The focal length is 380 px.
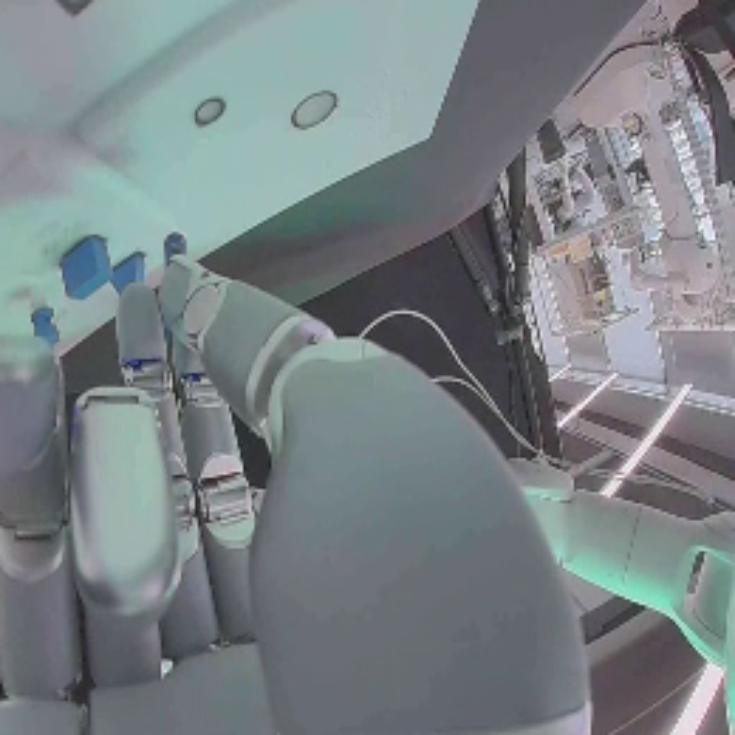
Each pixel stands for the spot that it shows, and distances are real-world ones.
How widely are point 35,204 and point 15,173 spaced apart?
2.0cm

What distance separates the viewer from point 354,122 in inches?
7.53

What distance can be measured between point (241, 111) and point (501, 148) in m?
0.30

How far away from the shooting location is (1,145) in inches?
2.93

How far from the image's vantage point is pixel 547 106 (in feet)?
0.95

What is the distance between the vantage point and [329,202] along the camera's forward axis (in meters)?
0.29

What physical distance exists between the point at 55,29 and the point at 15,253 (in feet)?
0.33

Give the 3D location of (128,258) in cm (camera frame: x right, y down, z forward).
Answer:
(-12.8, -5.1, 17.9)

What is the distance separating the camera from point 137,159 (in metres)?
0.12

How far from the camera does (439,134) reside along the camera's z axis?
0.856 ft

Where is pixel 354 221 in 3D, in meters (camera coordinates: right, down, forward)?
(-0.010, -0.115, 0.371)

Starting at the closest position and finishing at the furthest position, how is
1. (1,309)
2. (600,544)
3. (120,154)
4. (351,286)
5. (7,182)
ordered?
(7,182)
(120,154)
(1,309)
(600,544)
(351,286)

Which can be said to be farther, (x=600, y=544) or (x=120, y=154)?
(x=600, y=544)

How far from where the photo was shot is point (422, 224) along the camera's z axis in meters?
0.53

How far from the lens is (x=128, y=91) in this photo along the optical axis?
9.4cm

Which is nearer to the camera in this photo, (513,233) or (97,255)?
(97,255)

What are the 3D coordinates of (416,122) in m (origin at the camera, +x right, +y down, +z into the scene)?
(0.035, -0.124, 0.228)

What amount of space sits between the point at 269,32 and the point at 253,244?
7.76 inches

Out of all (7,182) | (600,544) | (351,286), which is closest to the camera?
(7,182)

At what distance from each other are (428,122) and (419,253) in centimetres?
48.4

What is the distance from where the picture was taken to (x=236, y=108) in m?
0.13

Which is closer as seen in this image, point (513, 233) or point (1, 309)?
point (1, 309)

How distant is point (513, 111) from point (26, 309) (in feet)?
1.17
